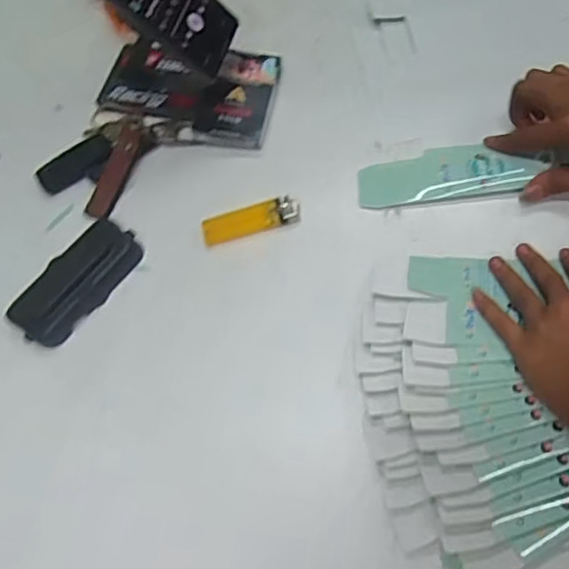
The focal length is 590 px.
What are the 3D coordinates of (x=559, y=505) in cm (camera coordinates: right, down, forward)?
(17.1, 13.4, 35.8)

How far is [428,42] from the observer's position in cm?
54.8

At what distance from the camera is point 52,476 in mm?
494

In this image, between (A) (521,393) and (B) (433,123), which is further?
(B) (433,123)

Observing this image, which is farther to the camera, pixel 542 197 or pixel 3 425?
pixel 3 425

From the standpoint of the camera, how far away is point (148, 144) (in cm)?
56.9

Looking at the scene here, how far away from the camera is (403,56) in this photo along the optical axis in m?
0.55

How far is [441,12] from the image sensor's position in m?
0.55

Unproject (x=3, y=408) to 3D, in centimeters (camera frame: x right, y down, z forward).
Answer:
(-20.9, 8.9, 52.9)

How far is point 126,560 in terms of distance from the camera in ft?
1.52

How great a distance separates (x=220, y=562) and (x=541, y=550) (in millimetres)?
219

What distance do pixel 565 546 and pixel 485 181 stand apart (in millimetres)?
280

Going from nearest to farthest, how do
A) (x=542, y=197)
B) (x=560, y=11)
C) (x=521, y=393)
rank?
(x=521, y=393), (x=542, y=197), (x=560, y=11)

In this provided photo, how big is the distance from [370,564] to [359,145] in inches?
13.04

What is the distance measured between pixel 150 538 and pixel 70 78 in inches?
17.12

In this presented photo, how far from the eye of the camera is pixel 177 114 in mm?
584

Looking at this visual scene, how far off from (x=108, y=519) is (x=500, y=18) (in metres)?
0.54

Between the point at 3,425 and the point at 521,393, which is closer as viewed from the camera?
the point at 521,393

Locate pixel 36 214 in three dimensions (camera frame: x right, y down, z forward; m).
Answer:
(-0.211, -0.067, 0.575)

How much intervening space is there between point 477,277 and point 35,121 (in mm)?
455

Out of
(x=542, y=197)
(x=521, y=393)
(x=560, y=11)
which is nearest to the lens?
(x=521, y=393)

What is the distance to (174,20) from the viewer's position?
1.602 ft

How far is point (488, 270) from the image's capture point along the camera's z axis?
451mm
